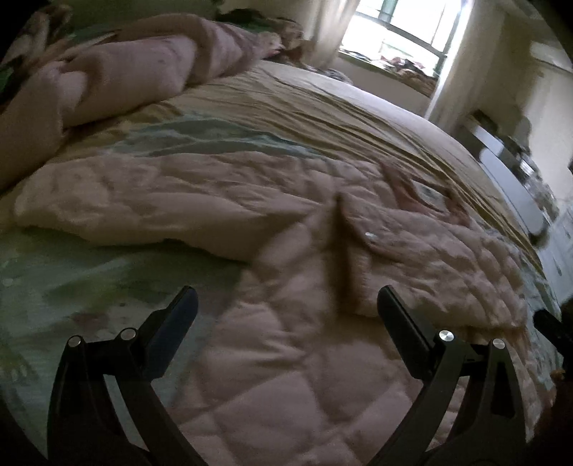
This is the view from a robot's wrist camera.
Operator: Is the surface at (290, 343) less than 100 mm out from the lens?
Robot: No.
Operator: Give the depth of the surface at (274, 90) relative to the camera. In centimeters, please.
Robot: About 71.4 cm.
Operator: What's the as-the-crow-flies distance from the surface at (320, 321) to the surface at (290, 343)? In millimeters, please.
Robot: About 33 mm.
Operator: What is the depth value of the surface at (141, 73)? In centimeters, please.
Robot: About 35.5 cm.
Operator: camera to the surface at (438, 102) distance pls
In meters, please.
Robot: About 1.773 m.
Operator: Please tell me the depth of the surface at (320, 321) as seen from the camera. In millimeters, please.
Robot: About 166 mm.
